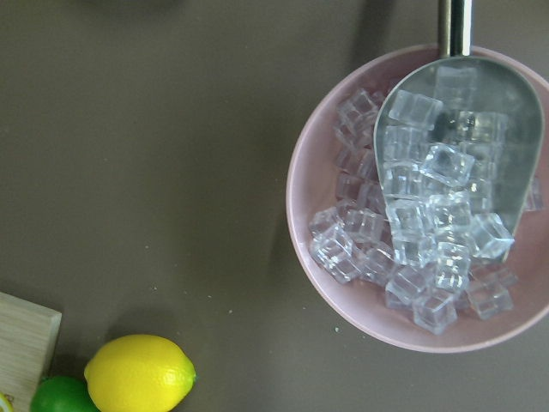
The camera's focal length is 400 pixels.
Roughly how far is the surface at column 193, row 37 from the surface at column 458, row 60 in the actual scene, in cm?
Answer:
22.8
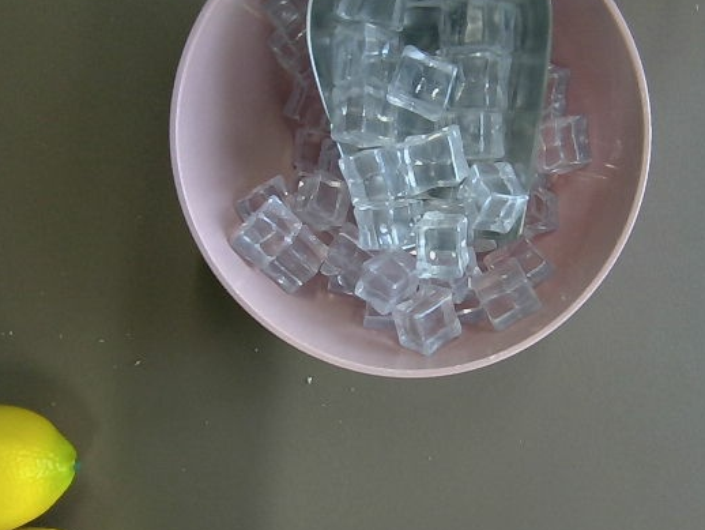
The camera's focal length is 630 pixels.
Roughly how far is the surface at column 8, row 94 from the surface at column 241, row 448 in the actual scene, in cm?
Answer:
23.8
